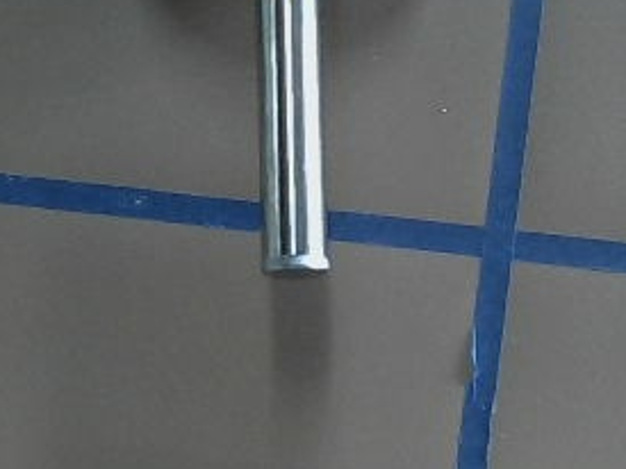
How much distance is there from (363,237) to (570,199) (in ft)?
0.224

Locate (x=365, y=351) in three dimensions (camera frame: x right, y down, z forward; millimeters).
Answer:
(17, 38, 339)

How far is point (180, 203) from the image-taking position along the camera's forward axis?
1.146 feet

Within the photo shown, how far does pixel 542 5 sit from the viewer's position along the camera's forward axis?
1.119ft

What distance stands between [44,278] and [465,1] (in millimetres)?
164

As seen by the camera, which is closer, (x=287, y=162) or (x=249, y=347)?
(x=287, y=162)

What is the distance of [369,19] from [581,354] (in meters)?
0.128

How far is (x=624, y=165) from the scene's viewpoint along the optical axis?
13.18 inches

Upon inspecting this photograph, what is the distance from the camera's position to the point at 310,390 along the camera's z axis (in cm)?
34.0

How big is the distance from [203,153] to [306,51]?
0.066 m

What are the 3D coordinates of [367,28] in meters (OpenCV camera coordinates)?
(0.018, -0.067, 0.346)

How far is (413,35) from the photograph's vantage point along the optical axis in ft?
1.131

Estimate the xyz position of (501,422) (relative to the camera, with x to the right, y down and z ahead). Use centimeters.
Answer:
(6.1, 6.1, 33.3)

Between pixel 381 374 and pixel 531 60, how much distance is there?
11.3 cm

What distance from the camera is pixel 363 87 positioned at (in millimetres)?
345

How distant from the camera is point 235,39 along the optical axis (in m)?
0.351

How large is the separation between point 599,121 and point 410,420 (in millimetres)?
114

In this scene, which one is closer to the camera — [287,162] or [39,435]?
[287,162]

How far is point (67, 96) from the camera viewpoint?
1.166 ft

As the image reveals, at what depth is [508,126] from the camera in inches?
13.36
